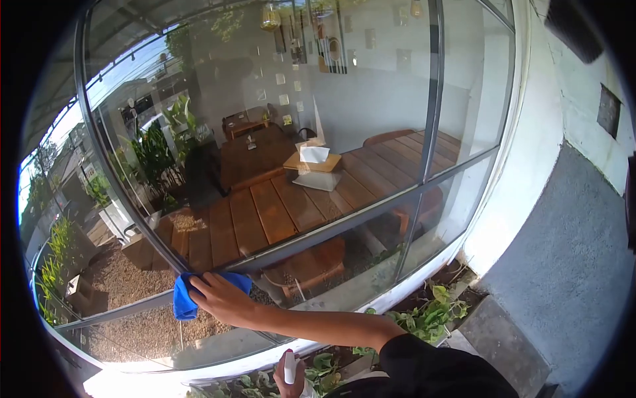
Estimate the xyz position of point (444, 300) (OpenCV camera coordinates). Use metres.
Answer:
(0.703, 0.610, 1.010)

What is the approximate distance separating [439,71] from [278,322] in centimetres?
57.7

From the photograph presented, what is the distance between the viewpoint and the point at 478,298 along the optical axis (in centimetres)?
119.3

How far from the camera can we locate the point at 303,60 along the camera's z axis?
7.700 ft

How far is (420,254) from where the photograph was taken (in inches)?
51.59

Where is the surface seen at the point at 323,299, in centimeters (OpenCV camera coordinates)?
(-3.5, 49.2, 94.6)

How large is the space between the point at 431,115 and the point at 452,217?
0.98 metres

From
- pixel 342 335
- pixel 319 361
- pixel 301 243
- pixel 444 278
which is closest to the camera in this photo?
pixel 342 335

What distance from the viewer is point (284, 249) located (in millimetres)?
404

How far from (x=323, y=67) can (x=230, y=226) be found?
7.005ft

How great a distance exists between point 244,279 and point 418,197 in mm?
489

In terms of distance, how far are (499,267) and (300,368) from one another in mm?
1381

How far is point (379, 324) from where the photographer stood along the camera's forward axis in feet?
0.99

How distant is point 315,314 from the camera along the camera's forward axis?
0.31 m

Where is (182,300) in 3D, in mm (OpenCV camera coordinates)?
(-277, 185, 272)

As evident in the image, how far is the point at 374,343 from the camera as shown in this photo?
11.39 inches

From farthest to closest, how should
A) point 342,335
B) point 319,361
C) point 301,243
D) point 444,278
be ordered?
point 444,278 > point 319,361 > point 301,243 > point 342,335

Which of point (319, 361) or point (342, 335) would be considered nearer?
point (342, 335)

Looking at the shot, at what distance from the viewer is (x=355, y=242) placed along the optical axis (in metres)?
1.85

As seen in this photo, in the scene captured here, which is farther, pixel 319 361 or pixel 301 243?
pixel 319 361

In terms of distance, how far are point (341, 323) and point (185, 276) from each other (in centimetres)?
29.0

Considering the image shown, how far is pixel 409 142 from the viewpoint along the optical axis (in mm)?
1028
